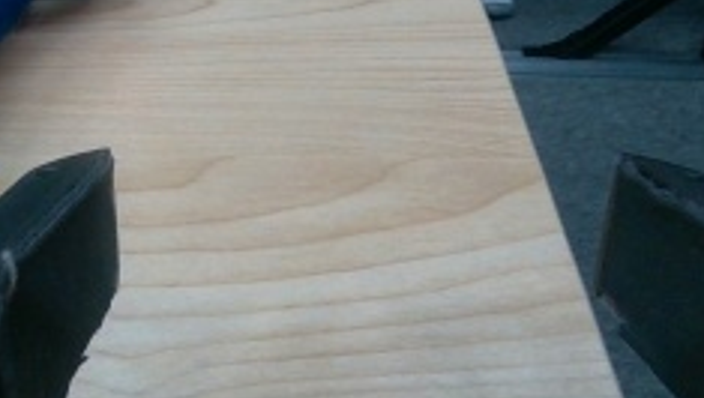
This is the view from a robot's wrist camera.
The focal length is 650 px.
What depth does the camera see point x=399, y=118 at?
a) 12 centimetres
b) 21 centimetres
b
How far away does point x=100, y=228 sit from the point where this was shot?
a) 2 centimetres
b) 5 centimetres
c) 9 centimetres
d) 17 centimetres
c
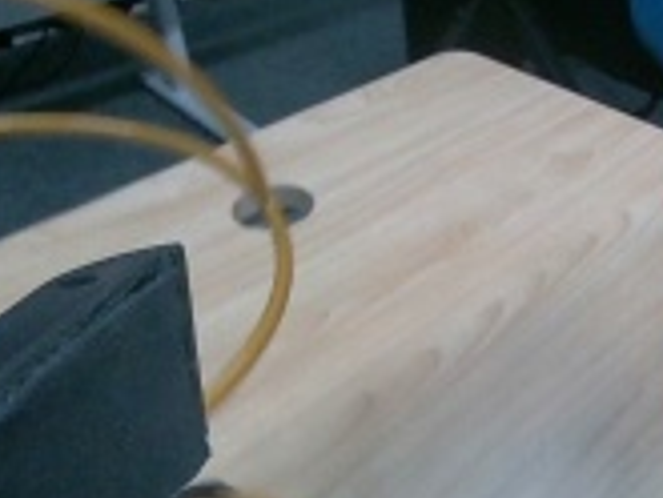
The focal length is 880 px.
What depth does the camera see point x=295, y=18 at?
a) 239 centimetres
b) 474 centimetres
a
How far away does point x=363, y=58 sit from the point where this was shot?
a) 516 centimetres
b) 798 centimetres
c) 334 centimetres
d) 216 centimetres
d
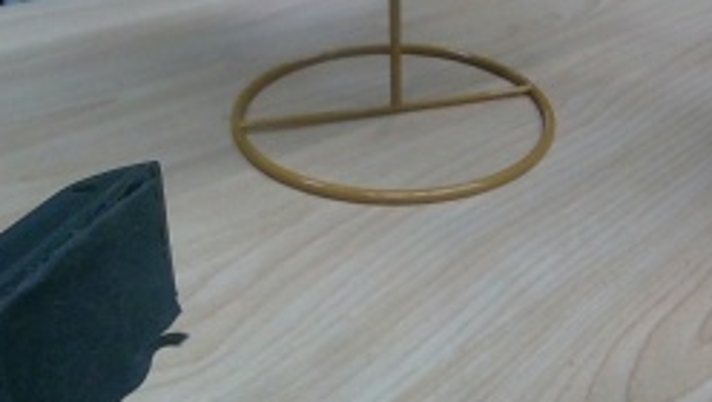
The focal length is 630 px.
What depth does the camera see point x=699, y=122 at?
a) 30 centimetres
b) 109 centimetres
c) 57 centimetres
a
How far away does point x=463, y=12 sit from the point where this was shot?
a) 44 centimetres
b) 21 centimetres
a
